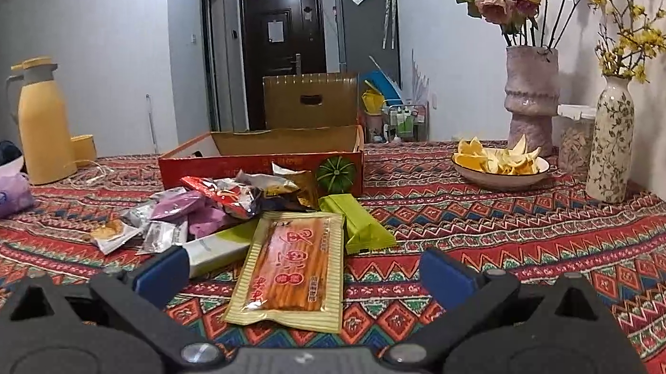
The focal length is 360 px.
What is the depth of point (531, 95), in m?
0.617
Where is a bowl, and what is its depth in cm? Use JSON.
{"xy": [500, 164], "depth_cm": 49.6}
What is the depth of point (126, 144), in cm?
304.6
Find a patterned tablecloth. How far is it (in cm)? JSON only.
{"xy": [519, 250], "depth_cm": 32.1}
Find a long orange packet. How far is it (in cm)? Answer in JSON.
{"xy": [288, 270], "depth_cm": 31.3}
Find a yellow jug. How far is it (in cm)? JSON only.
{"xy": [42, 122], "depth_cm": 67.0}
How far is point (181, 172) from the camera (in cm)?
54.6
